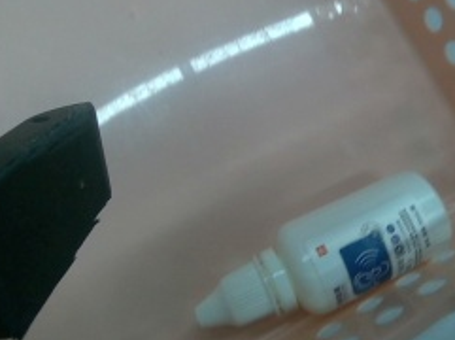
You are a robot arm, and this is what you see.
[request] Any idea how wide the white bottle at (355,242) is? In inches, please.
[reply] That'd be about 1.1 inches.
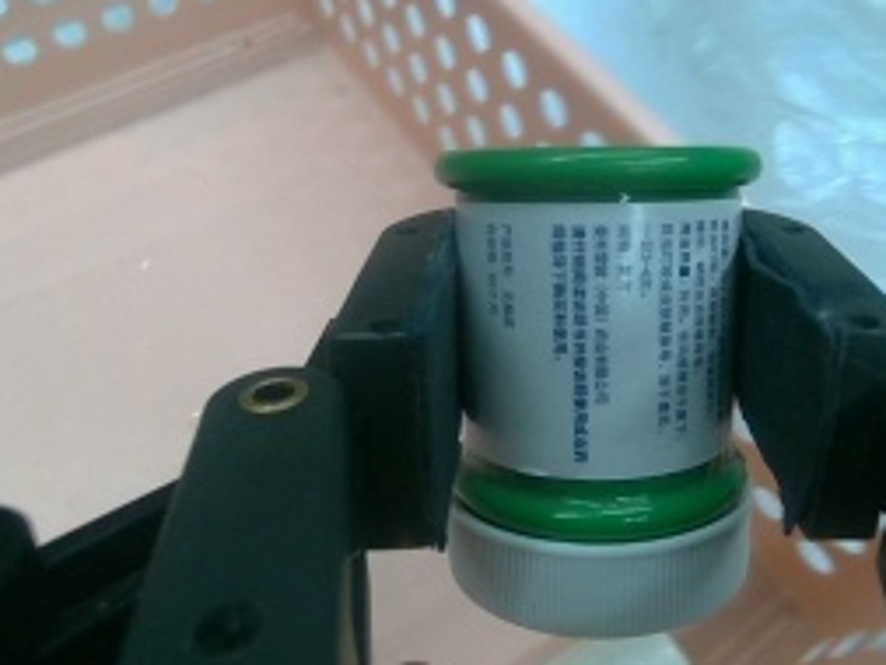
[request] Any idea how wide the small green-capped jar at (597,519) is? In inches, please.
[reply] That'd be about 1.2 inches.
